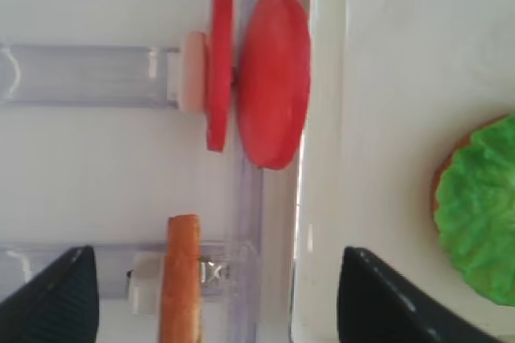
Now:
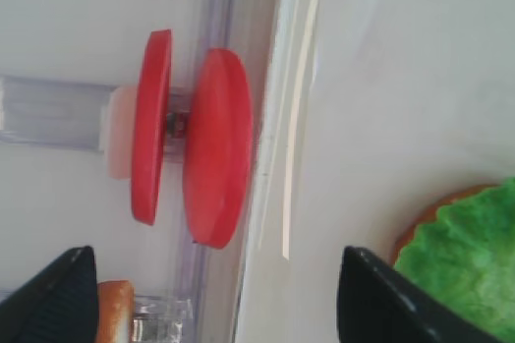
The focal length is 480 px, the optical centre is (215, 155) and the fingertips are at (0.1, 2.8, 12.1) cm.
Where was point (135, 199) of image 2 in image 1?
[209, 130]
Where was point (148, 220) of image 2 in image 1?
[220, 148]
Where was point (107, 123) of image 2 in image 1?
[178, 69]
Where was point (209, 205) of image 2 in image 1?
[273, 129]
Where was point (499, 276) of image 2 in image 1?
out of view
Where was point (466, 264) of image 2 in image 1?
[502, 184]
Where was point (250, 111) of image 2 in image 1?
[309, 41]
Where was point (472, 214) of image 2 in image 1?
[503, 136]
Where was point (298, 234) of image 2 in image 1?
[344, 168]
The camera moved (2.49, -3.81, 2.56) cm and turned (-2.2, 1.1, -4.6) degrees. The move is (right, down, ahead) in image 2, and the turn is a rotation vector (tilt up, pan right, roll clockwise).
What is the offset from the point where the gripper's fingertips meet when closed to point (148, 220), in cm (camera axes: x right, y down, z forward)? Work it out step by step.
Same point in image 1: (220, 148)
Lens distortion: small
Without the rotation = (220, 148) rotated by (2.2, -1.1, 4.6) degrees = (212, 130)
Shift in y = 130 − 220 = -90 px
Pixels from centre = 130 − 155 = -25 px
Depth = (focal length × move down − pixels from centre × move ahead) / shift = (480 × (-3.81) − (-25) × 2.56) / (-90) = (-1828.8 − (-64)) / (-90) = -1764.8 / (-90) = 19.6 cm
Right of the camera = (x − centre x) × depth / focal length = (148 − 215) × 19.6 / 480 = -2.7 cm
Down from the camera = (y − centre y) × depth / focal length = (220 − 155) × 19.6 / 480 = 2.7 cm
Offset = (right, down, depth) − fingertips = (-2.7, 2.7, 19.6) − (0.1, 2.8, 12.1) = (-2.8, -0.1, 7.5) cm
Between the fingers? no
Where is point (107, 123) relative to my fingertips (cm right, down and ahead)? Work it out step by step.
Same point in image 1: (178, 69)
Lens distortion: small
Without the rotation = (178, 69) rotated by (2.2, -1.1, 4.6) degrees = (176, 47)
Shift in y = 47 − 123 = -76 px
Pixels from centre = 47 − 155 = -108 px
Depth = (focal length × move down − pixels from centre × move ahead) / shift = (480 × (-3.81) − (-108) × 2.56) / (-76) = (-1828.8 − (-276.48)) / (-76) = -1552.32 / (-76) = 20.4 cm
Right of the camera = (x − centre x) × depth / focal length = (107 − 215) × 20.4 / 480 = -4.6 cm
Down from the camera = (y − centre y) × depth / focal length = (123 − 155) × 20.4 / 480 = -1.4 cm
Offset = (right, down, depth) − fingertips = (-4.6, -1.4, 20.4) − (0.1, 2.8, 12.1) = (-4.7, -4.2, 8.3) cm
Between the fingers? no
